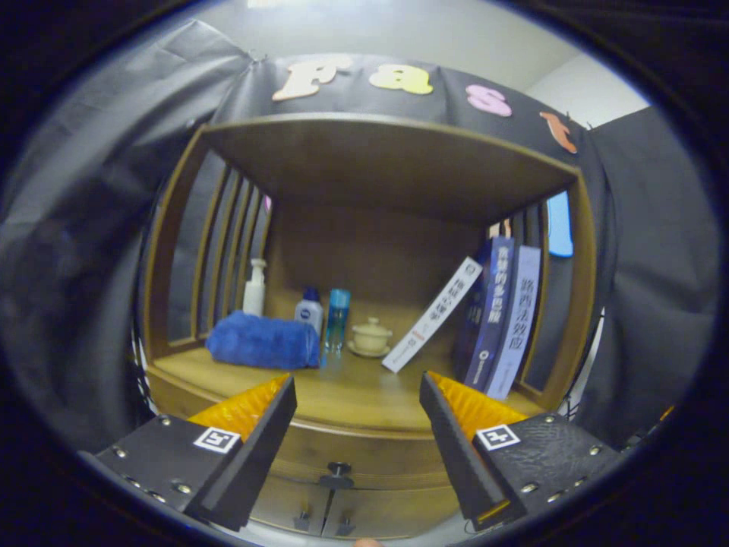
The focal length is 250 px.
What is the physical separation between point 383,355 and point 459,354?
152 millimetres

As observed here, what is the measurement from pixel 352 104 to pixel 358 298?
0.74 meters

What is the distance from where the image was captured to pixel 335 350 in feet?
1.55

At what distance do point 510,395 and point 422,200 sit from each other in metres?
0.44

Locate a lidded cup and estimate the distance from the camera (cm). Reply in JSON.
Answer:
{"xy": [371, 336], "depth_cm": 45.1}

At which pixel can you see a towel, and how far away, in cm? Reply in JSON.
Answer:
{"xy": [263, 341], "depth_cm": 31.8}

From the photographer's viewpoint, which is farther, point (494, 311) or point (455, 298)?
point (455, 298)

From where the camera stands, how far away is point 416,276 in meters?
0.56

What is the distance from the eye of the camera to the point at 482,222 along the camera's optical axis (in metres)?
0.53

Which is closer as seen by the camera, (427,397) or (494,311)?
(427,397)

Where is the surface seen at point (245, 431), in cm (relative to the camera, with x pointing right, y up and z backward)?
(-4.9, -7.3, -7.3)

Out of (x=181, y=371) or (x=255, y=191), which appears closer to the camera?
(x=181, y=371)

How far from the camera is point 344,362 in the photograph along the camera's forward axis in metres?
0.41

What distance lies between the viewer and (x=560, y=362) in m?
0.23

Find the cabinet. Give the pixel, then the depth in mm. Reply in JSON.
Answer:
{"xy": [174, 228], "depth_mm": 251}

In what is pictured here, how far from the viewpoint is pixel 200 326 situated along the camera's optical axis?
33.5 centimetres

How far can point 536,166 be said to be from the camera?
252mm

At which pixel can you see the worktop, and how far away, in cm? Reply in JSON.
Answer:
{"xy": [356, 395], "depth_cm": 28.9}

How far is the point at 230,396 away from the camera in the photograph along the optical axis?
8.75 inches

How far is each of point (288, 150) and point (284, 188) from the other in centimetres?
17.3

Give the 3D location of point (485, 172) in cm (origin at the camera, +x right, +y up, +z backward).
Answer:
(18.0, 17.5, -31.2)

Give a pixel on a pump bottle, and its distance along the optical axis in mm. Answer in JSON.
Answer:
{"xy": [255, 287], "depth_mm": 477}

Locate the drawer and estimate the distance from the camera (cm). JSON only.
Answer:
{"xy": [356, 456], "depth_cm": 19.6}
